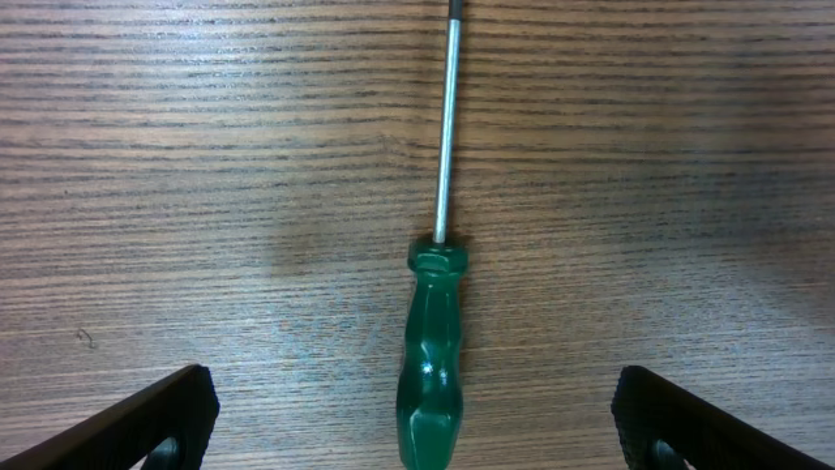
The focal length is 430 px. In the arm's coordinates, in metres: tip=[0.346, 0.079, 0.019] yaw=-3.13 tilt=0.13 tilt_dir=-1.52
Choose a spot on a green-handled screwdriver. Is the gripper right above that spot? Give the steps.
Green-handled screwdriver: pixel (431, 400)
Spot straight below the gripper: (415, 345)
Offset right in the picture ≈ 0.005 m
Offset up in the picture ≈ -0.016 m
Picture right, in the arm's axes = (cos(yaw), sin(yaw)) = (cos(-3.13), sin(-3.13)) = (-1.000, -0.012)
Picture up, in the arm's axes = (-sin(yaw), cos(yaw)) = (0.012, -1.000)
Move = offset right * picture right + offset up * picture up = 0.005 * (-1.000, -0.012) + (-0.016) * (0.012, -1.000) = (-0.005, 0.016) m
Goal = tip + move = (0.346, 0.079) + (-0.005, 0.016) = (0.341, 0.095) m
Length of the move = sqrt((-0.005)^2 + 0.016^2) = 0.017 m
Lined up (within 0.02 m)? 0.017 < 0.02, so yes
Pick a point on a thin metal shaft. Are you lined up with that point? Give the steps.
Thin metal shaft: pixel (453, 33)
Spot straight below the gripper: (415, 345)
Offset right in the picture ≈ 0.009 m
Offset up in the picture ≈ 0.076 m
Picture right, in the arm's axes = (cos(yaw), sin(yaw)) = (cos(-3.13), sin(-3.13)) = (-1.000, -0.012)
Picture up, in the arm's axes = (-sin(yaw), cos(yaw)) = (0.012, -1.000)
Move = offset right * picture right + offset up * picture up = 0.009 * (-1.000, -0.012) + 0.076 * (0.012, -1.000) = (-0.008, -0.076) m
Goal = tip + move = (0.346, 0.079) + (-0.008, -0.076) = (0.338, 0.003) m
Length of the move = sqrt((-0.008)^2 + (-0.076)^2) = 0.076 m
Lined up (within 0.02 m)? 0.076 >= 0.02, so no
